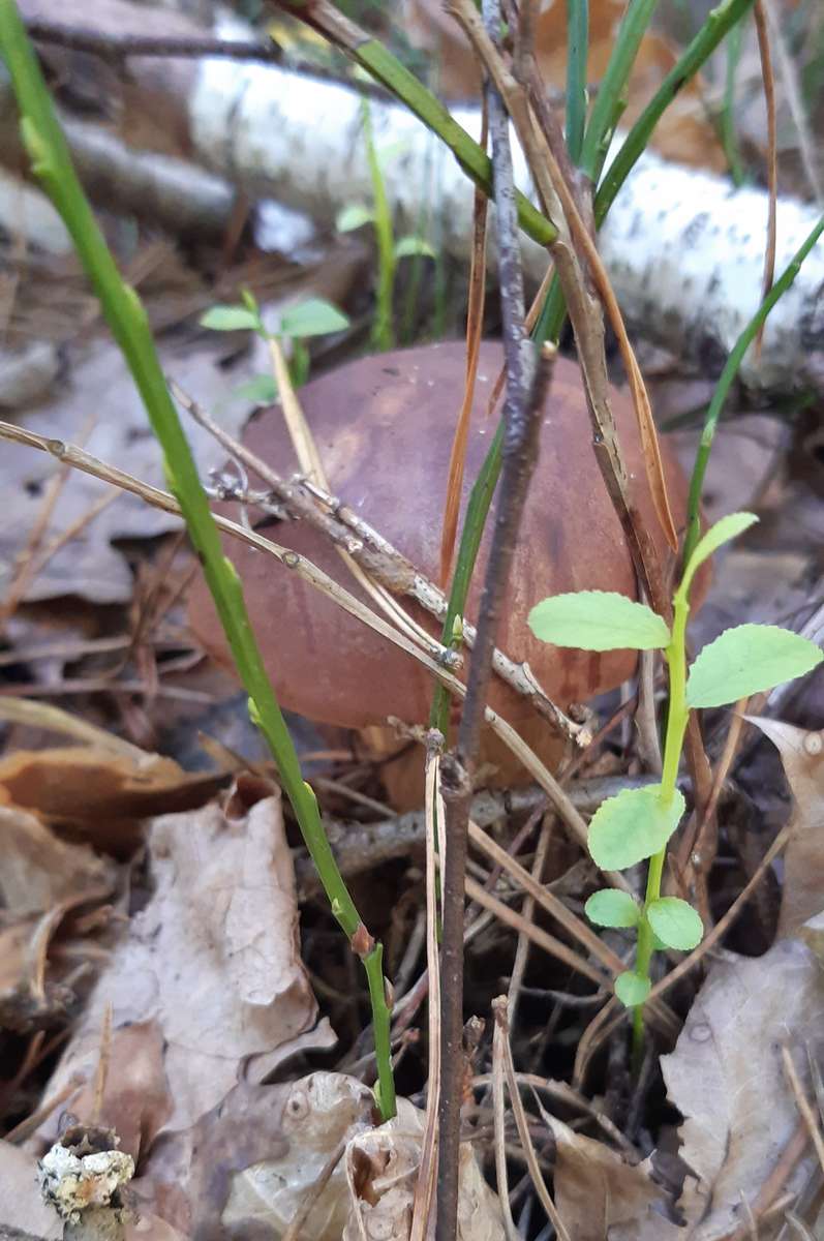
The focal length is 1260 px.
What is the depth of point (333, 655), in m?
0.220
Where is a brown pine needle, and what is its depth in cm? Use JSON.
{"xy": [470, 371], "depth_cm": 18.5}
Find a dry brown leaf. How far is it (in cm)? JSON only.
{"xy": [209, 961], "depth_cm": 22.9}
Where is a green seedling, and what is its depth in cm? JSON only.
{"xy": [383, 236], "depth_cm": 28.7}
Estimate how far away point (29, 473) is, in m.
0.373
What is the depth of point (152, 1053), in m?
0.220
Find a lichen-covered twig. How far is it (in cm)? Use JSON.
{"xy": [376, 561], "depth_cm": 20.9}
